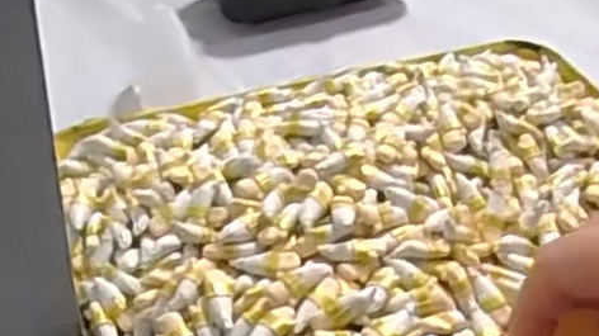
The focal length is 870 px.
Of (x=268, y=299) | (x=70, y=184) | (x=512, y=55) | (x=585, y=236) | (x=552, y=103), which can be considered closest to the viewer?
(x=585, y=236)

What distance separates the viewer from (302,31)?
0.435 meters

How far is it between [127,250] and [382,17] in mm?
218

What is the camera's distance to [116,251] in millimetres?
292

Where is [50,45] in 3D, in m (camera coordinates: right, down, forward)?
(-0.119, -0.059, 0.418)

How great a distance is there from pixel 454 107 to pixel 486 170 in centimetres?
3.0

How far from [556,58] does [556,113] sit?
6.5 centimetres

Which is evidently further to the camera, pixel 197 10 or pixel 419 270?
pixel 197 10

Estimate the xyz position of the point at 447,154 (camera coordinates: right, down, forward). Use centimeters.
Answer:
(5.7, -0.5, 33.2)

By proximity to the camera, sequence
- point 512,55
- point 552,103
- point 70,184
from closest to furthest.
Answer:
1. point 70,184
2. point 552,103
3. point 512,55

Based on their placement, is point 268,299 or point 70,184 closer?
point 268,299

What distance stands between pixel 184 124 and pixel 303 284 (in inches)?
4.28

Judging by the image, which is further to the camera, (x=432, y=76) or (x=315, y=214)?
(x=432, y=76)

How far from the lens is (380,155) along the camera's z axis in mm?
309

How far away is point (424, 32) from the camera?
45.0 centimetres

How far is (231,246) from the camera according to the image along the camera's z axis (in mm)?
279

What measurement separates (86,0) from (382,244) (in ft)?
0.752

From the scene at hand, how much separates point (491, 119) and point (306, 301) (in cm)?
13.2

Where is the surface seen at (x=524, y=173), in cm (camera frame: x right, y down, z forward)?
(8.7, 0.2, 33.5)

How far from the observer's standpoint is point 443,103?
13.82 inches

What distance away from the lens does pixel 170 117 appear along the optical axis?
0.354 m

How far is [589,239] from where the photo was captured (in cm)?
23.9

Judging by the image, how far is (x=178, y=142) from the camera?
337mm
